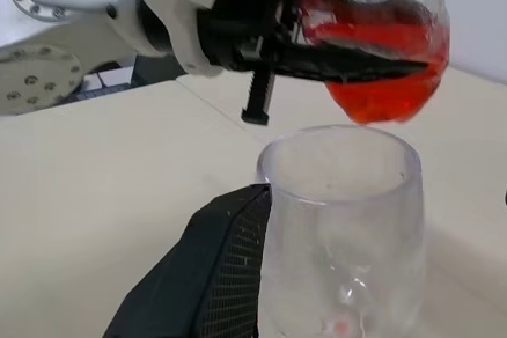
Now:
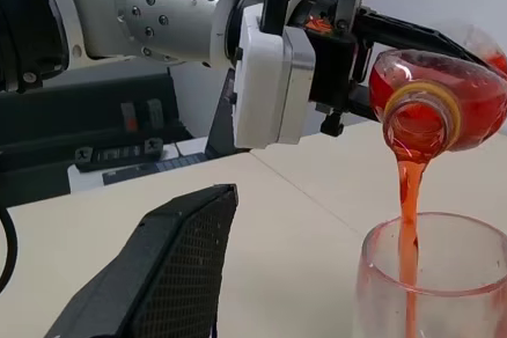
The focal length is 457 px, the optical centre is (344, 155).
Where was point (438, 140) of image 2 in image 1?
moved
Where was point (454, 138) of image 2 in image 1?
moved
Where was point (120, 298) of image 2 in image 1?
on the gripper
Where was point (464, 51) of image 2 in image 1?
moved
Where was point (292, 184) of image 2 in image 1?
[222, 112]
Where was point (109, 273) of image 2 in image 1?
on the gripper
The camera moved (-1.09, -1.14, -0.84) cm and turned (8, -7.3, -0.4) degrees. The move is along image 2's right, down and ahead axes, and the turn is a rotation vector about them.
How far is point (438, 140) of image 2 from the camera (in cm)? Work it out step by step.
Same point in image 1: it moved, so can't triangulate
Depth ≈ 18.8 cm
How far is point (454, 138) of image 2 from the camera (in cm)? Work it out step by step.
Same point in image 1: it moved, so can't triangulate
Depth ≈ 19.0 cm
